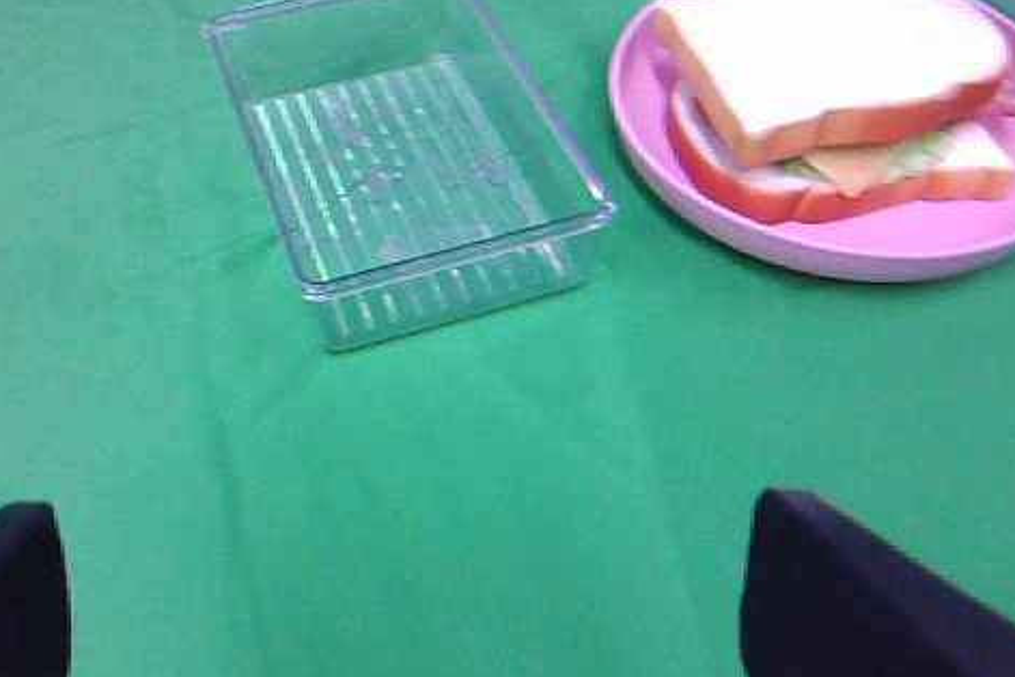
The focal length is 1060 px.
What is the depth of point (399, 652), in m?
0.364
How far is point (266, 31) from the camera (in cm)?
52.8
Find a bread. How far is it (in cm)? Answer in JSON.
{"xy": [800, 67], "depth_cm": 46.9}
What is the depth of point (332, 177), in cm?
51.3
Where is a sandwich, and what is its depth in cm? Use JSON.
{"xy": [832, 95], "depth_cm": 45.5}
